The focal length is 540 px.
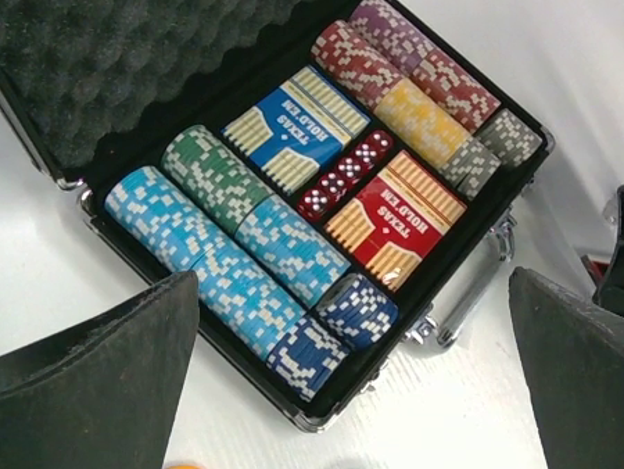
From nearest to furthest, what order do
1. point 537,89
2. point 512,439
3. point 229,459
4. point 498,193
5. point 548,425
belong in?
1. point 548,425
2. point 229,459
3. point 512,439
4. point 498,193
5. point 537,89

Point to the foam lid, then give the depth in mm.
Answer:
(149, 9), 289 mm

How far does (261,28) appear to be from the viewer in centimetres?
38.7

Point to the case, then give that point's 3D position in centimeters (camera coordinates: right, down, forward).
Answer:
(534, 158), at (17.4, -5.9, 40.8)

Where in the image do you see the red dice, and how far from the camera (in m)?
(344, 174), 0.384 m

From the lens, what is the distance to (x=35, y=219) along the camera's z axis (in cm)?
36.4

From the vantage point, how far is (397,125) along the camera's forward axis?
0.40m

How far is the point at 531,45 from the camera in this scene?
49.8 centimetres

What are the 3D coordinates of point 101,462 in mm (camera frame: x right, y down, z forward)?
(-36, 40, 98)

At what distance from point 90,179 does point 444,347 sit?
10.03 inches

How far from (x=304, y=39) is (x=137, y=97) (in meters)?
0.14

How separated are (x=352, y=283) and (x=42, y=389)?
26.6cm

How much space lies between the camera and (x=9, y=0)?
214mm

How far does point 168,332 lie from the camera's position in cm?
13.0

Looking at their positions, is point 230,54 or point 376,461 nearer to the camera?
point 376,461

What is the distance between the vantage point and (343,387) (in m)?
0.32

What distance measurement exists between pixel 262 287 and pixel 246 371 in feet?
0.16

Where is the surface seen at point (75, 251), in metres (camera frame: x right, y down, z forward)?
(-0.151, 0.011, 0.361)

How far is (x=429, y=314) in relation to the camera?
34.9cm

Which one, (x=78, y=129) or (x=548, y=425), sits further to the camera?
(x=78, y=129)
